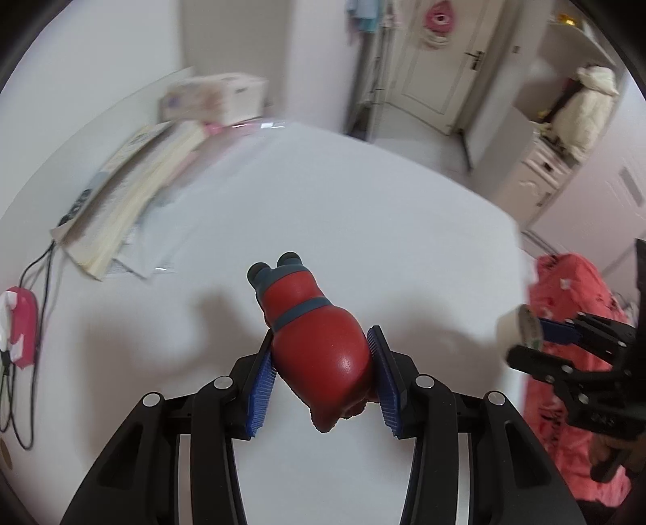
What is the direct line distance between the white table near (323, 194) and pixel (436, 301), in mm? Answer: I'd say 175 millimetres.
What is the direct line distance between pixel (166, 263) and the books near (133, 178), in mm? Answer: I'd say 128 millimetres.
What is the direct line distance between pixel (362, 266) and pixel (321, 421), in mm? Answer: I'd say 172 millimetres.
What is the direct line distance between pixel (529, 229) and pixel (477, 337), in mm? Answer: I'd say 1725 millimetres.
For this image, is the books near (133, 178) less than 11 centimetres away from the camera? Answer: no
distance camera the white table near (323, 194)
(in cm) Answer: Looks like 28.3 centimetres.
